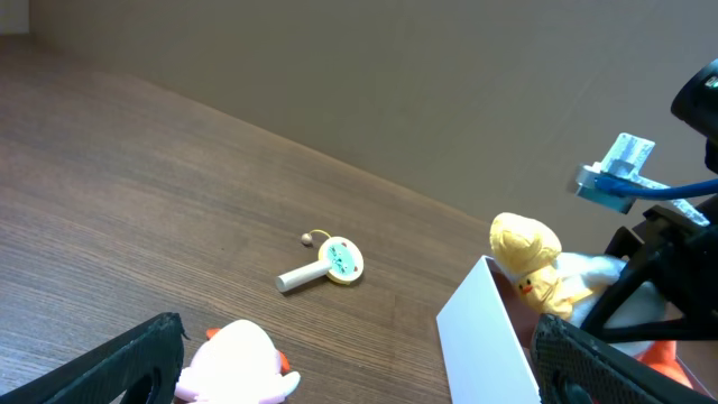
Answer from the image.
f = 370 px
Operator: Relative to my gripper, is the pink toy on the left or the right?
Robot: left
Operator: From the tips of the fingers, how far forward along the approach axis is the pink toy?
Robot: 72 millimeters
